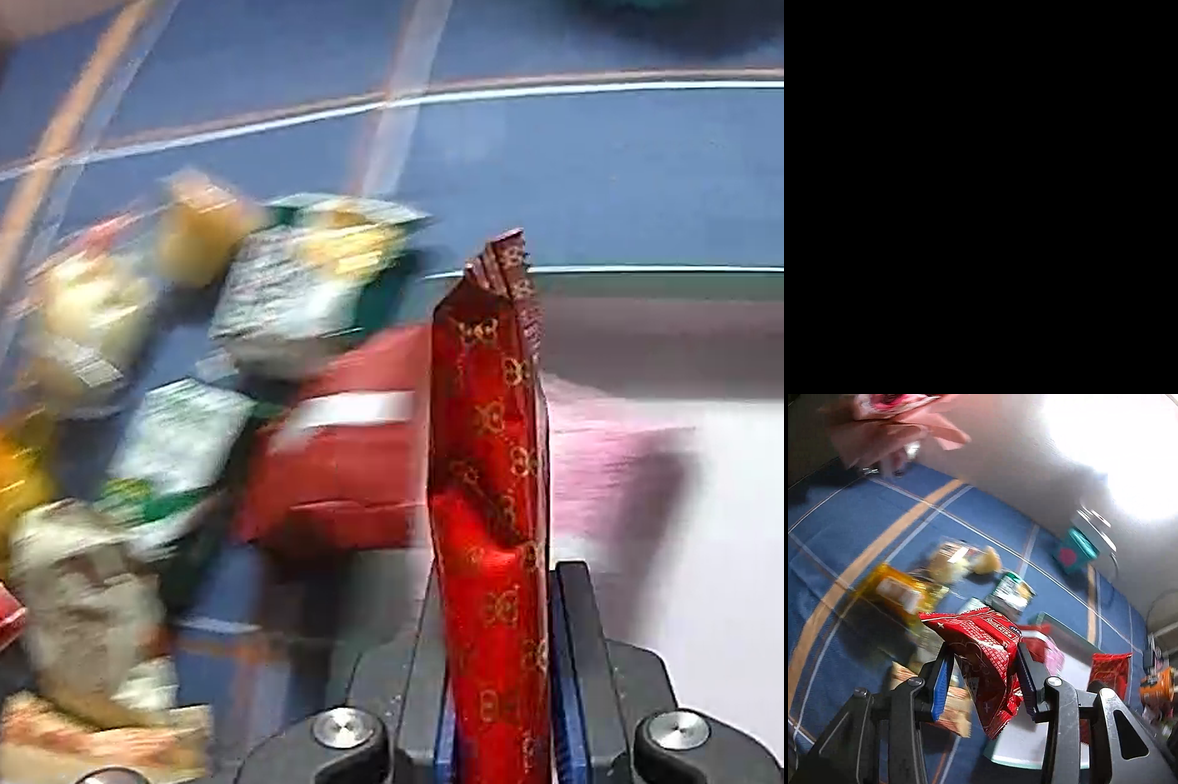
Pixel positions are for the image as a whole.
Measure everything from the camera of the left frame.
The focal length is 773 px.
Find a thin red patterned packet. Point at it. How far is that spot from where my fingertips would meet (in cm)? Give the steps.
Where the fingertips would meet: pixel (504, 588), depth ≈ 12.9 cm
Thin red patterned packet: pixel (496, 624), depth ≈ 8.6 cm
Forward = object depth − fingertip depth = 8.6 − 12.9 = -4.3 cm
Right of the fingertips ≈ -0.1 cm
Down from the fingertips ≈ -0.8 cm
Straight-line distance = √(forward² + right² + down²) = √((-4.3)² + (-0.1)² + (-0.8)²) = 4.4 cm
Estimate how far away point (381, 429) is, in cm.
19.8
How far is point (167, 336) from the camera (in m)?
0.299
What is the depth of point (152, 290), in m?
0.286
